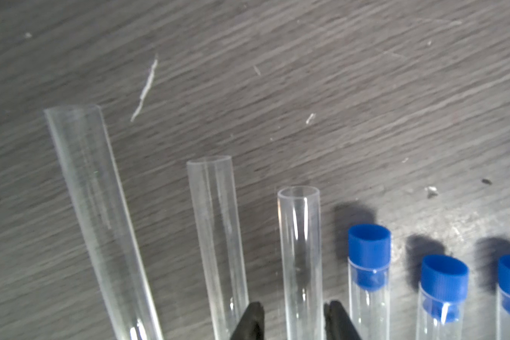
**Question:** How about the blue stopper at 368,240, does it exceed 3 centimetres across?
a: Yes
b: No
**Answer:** b

